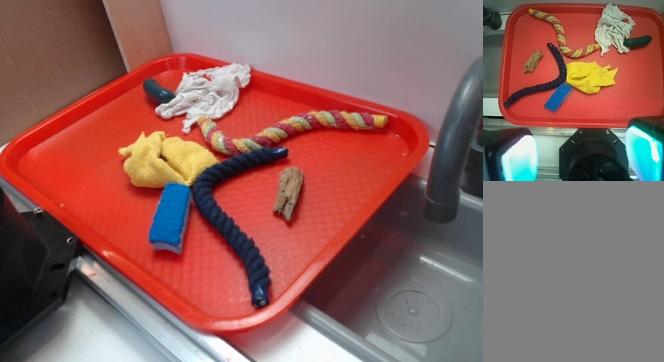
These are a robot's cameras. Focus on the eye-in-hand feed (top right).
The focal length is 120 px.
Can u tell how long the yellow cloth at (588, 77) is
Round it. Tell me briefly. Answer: I'd say 4 in.
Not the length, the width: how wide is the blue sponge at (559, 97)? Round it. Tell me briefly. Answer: It's about 1 in across.
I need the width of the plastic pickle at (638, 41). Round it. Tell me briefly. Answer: I'd put it at 1 in.
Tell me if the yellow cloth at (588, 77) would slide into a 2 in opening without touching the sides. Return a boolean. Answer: false
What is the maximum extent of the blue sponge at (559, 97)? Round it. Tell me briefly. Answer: My estimate is 3 in.
